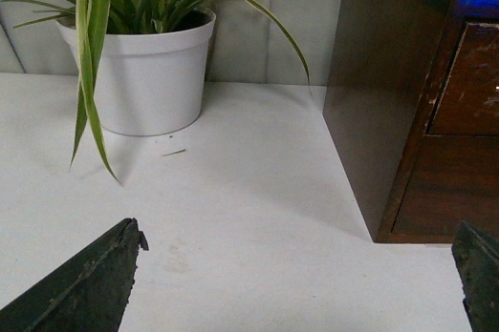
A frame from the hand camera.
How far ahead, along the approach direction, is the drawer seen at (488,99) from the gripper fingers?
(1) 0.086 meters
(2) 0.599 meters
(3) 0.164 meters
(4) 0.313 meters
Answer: 3
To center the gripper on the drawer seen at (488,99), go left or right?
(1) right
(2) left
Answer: 1
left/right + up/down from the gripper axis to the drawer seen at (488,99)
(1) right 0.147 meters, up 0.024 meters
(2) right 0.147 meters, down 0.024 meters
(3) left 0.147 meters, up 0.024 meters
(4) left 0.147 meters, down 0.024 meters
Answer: 2
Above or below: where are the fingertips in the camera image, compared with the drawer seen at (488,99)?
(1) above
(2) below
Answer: 2
